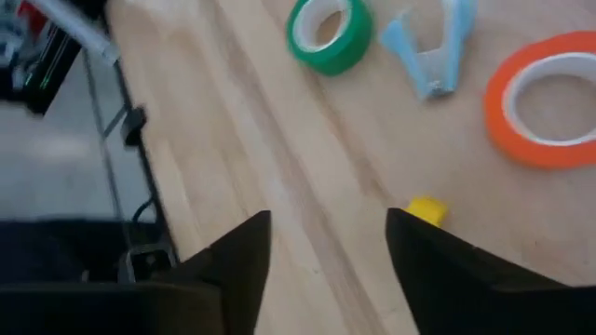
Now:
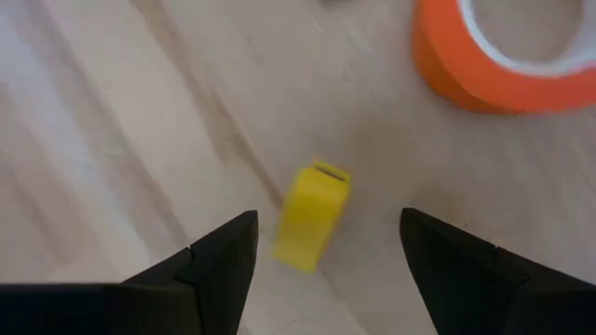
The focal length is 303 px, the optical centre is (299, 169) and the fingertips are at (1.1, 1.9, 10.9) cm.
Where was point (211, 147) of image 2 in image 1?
[358, 187]
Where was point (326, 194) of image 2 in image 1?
[430, 211]
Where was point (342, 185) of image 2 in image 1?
[440, 207]
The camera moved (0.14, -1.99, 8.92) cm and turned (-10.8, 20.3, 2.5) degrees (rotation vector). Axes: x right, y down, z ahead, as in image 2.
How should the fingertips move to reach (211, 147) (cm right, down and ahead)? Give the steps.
Match in image 1: (358, 187)
Lens distortion: small
Without the rotation = (358, 187) rotated by (10.8, -20.3, -2.5) degrees = (249, 129)
Shift in x = 249 − 211 = 38 px
Pixels from centre = 249 − 299 = -50 px
Depth = (focal length × move right − pixels from centre × move ahead) / shift = (303 × 0.14 − (-50) × 8.92) / 38 = (42.42 − (-446)) / 38 = 488.42 / 38 = 12.9 cm
Right of the camera = (x − centre x) × depth / focal length = (211 − 299) × 12.9 / 303 = -3.7 cm
Down from the camera = (y − centre y) × depth / focal length = (147 − 169) × 12.9 / 303 = -0.9 cm
Offset = (right, down, depth) − fingertips = (-3.7, -0.9, 12.9) − (1.1, 1.9, 10.9) = (-4.8, -2.8, 2.0) cm
Between the fingers? no
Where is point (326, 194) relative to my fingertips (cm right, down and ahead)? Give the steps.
Match in image 1: (430, 211)
Lens distortion: small
Without the rotation = (430, 211) rotated by (10.8, -20.3, -2.5) degrees = (315, 149)
Shift in y = 149 − 194 = -45 px
Pixels from centre = 149 − 169 = -20 px
Depth = (focal length × move down − pixels from centre × move ahead) / shift = (303 × (-1.99) − (-20) × 8.92) / (-45) = (-602.97 − (-178.4)) / (-45) = -424.57 / (-45) = 9.4 cm
Right of the camera = (x − centre x) × depth / focal length = (326 − 299) × 9.4 / 303 = 0.8 cm
Down from the camera = (y − centre y) × depth / focal length = (194 − 169) × 9.4 / 303 = 0.8 cm
Offset = (right, down, depth) − fingertips = (0.8, 0.8, 9.4) − (1.1, 1.9, 10.9) = (-0.3, -1.1, -1.5) cm
Between the fingers? maybe
